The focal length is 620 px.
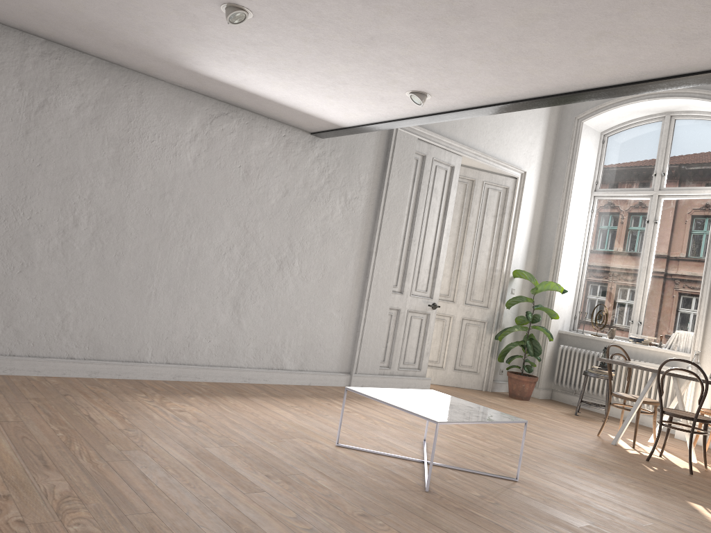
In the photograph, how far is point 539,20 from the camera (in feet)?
9.66

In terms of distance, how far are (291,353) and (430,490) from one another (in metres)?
2.85

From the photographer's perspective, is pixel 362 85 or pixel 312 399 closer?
pixel 362 85

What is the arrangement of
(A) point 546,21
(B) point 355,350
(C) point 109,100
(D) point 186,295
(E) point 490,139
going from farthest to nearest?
(E) point 490,139, (B) point 355,350, (D) point 186,295, (C) point 109,100, (A) point 546,21

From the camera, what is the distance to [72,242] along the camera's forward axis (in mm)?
4727

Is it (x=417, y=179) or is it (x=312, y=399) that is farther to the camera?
(x=417, y=179)

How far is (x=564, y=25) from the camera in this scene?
295cm

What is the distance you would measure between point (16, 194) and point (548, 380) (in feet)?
21.7

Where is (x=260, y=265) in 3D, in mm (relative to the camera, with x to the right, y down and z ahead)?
(-889, -60, 5776)

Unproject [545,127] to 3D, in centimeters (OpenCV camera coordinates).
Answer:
(257, -196, 833)

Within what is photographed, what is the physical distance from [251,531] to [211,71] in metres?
3.35

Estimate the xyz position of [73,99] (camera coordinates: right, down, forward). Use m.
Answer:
(-2.13, -1.30, 4.65)

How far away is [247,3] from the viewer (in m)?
3.30

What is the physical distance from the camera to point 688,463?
17.9 ft

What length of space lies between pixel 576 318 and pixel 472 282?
1.68m

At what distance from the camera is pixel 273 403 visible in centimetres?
506

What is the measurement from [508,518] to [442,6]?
260 centimetres

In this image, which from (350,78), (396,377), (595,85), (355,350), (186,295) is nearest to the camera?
(595,85)

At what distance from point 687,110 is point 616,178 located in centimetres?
117

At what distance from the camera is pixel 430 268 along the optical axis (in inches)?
285

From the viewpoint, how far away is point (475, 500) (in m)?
3.42

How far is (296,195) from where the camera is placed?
5.95 m

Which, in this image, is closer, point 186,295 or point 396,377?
point 186,295
